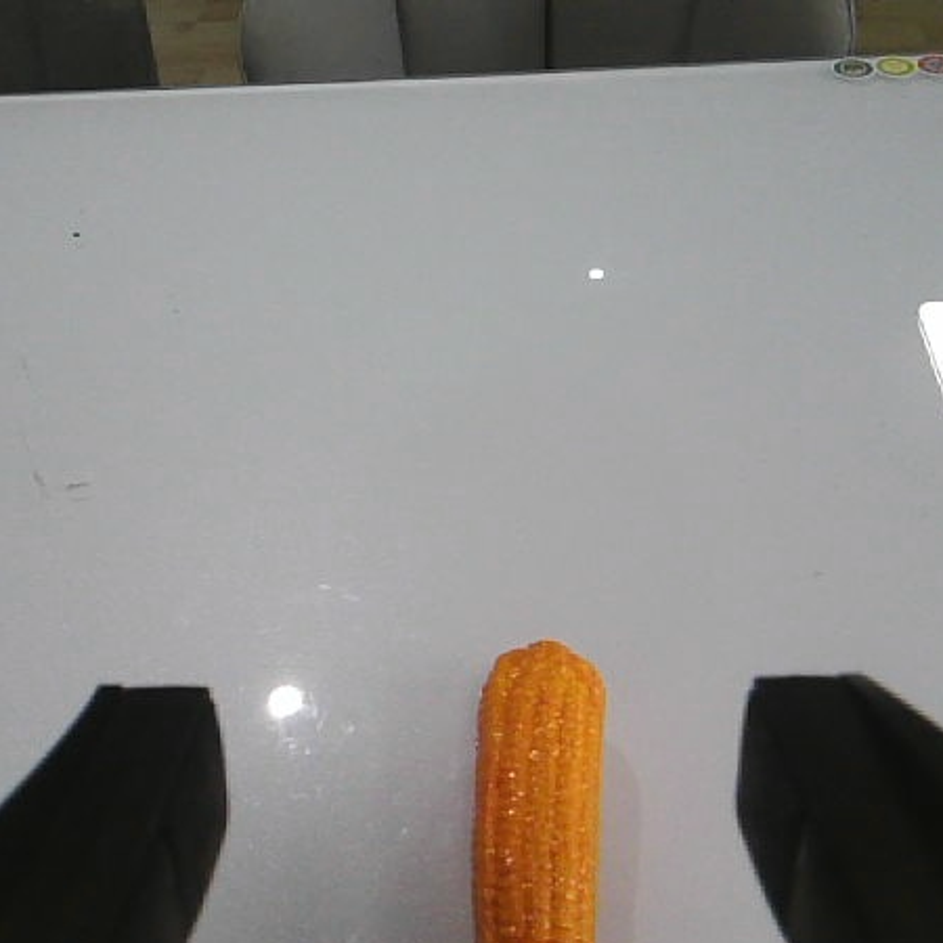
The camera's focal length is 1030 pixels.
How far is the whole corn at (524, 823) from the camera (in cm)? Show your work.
Real size ≈ 4.1 cm
Opposite edges: (476, 821), (598, 826)
Apparent size = √((598 - 476)² + (826 - 821)²) = 122 px
Distance = focal length · real size / apparent size = 1030 · 4.1 / 122 = 34.6 cm
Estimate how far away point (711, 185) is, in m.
0.657
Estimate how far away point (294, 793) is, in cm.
39.7
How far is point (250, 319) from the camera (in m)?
0.593
